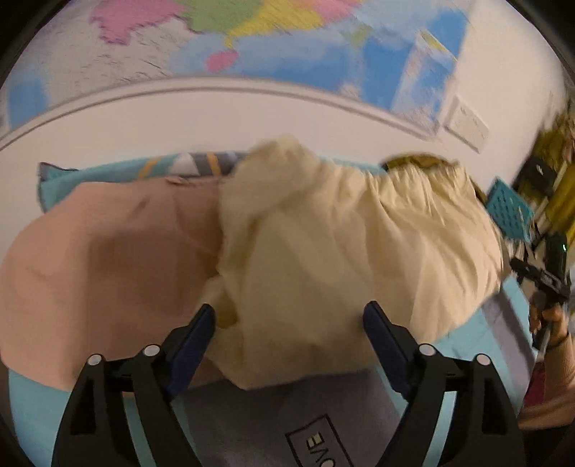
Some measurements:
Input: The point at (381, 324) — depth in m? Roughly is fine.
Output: I'd estimate 0.09 m.
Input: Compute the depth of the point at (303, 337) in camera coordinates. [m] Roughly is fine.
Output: Looks like 0.11 m.
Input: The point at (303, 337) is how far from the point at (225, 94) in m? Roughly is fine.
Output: Estimated: 0.27 m.
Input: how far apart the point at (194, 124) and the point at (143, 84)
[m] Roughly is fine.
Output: ~0.09 m
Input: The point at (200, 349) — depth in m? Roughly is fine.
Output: 0.09 m, roughly.
